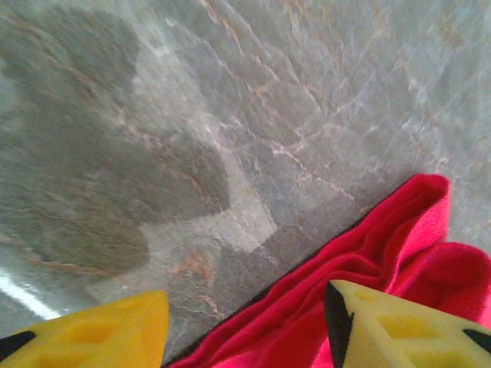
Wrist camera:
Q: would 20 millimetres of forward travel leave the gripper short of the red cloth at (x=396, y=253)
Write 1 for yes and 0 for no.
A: 1
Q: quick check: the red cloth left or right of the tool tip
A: right
